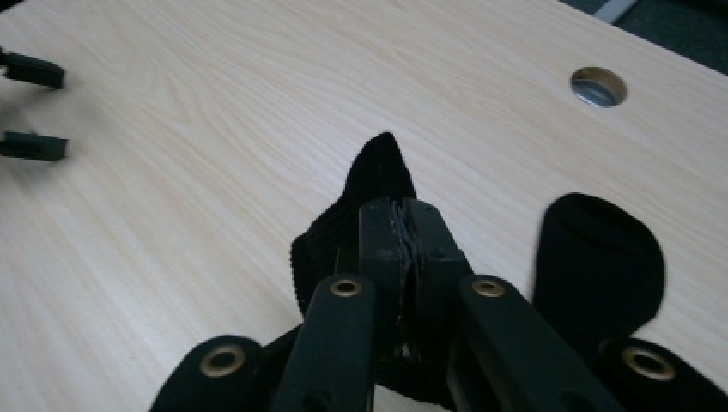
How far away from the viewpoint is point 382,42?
0.37 meters

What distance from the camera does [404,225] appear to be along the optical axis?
0.338 feet

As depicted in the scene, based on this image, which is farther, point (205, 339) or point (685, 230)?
point (685, 230)

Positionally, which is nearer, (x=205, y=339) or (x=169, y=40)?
(x=205, y=339)

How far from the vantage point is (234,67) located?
0.37 m

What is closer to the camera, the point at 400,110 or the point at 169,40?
the point at 400,110

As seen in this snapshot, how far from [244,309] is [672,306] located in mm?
290

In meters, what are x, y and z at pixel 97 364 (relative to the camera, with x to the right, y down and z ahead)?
(-0.177, 0.106, 0.246)

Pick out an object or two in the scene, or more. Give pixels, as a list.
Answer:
- cloth (370, 175)

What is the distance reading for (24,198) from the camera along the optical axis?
0.31 m

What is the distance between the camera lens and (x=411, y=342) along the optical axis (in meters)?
0.09

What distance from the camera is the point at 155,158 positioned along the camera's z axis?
32.1cm

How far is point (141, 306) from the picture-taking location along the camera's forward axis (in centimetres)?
26.3

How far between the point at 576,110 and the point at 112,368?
16.11 inches

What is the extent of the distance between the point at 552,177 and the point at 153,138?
341mm

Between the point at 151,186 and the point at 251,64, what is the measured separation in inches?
5.96

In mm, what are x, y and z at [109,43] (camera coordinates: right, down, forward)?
(-269, -171, 391)

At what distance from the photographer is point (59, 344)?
0.831 feet
